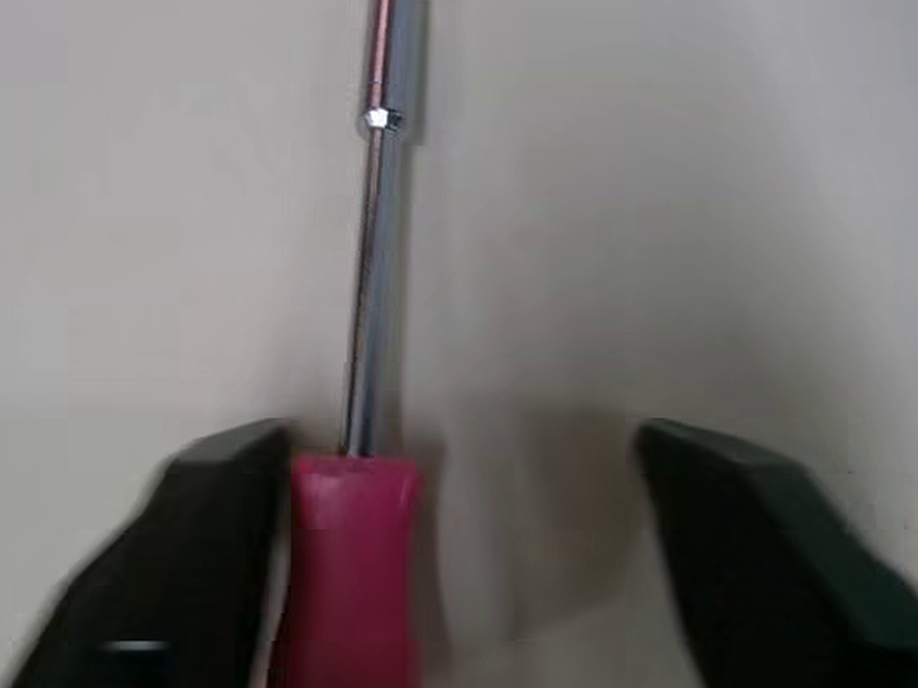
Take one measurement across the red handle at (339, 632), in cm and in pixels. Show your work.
Real size ≈ 1.7 cm
Edge pixels: (279, 631), (411, 635)
Size in the image = √((411 - 279)² + (635 - 631)²) = 132 px
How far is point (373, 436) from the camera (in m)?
0.099
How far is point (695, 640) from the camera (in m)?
0.084
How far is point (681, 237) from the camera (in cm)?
10.9
